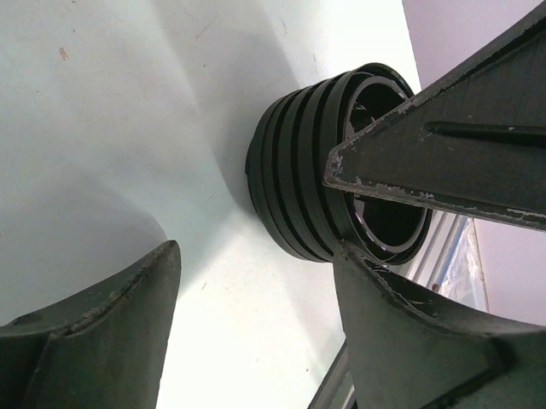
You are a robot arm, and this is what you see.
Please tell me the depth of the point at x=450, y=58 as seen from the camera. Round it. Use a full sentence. From where the picture was taken, the point at x=450, y=58 is about 16 in away.
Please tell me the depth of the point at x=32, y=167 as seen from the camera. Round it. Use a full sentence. From where the picture was taken, the point at x=32, y=167 is about 4 in away.
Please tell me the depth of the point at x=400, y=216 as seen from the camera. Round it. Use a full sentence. From where the picture was taken, the point at x=400, y=216 is about 8 in away.
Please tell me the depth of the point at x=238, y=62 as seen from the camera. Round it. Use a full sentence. From where the picture was taken, the point at x=238, y=62 is about 7 in away.
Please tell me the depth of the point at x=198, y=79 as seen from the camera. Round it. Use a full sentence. From where the picture was taken, the point at x=198, y=79 is about 6 in away.
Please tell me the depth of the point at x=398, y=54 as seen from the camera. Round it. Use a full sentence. From where the picture was taken, the point at x=398, y=54 is about 13 in away.
